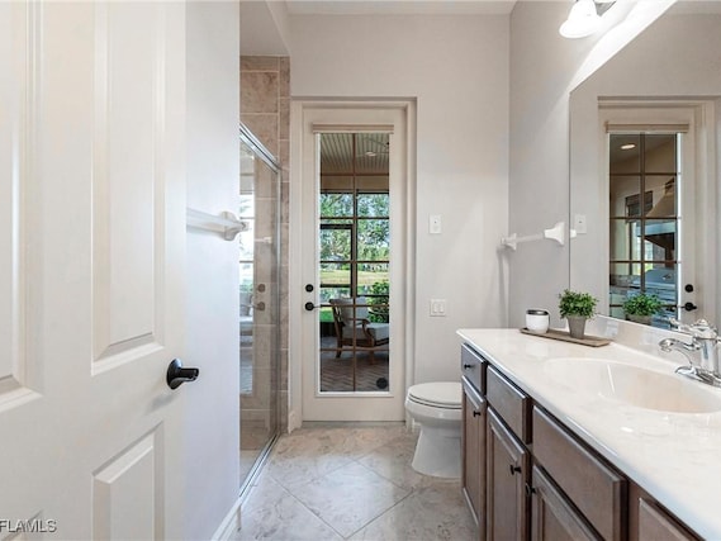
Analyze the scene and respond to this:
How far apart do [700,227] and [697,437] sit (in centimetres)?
76

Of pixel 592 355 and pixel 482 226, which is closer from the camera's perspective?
pixel 592 355

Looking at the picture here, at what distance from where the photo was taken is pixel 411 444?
8.07 ft

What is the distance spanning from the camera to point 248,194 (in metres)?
2.19

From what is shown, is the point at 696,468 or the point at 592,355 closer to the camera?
the point at 696,468

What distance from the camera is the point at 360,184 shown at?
281cm

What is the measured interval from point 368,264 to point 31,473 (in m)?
2.38

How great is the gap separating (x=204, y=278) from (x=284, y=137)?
1.59 meters

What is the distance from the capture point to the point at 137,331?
77cm

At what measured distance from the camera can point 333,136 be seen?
9.23ft

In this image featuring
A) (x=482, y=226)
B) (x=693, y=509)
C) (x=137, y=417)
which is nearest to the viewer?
(x=693, y=509)

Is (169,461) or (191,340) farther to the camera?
(191,340)

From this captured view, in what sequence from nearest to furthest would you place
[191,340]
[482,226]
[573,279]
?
[191,340]
[573,279]
[482,226]

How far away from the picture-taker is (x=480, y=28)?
2589 mm

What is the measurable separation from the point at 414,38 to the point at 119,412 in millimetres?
2824

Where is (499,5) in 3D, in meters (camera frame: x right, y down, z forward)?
(0.95, -1.79, 2.48)

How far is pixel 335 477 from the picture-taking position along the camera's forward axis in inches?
82.5

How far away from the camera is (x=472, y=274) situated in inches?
104

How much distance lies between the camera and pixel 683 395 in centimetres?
100

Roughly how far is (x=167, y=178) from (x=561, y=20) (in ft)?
6.83

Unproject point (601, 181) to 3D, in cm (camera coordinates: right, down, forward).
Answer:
(105, -39, 158)

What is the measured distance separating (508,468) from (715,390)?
1.95ft

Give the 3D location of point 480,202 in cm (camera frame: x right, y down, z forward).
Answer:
(87, -49, 263)
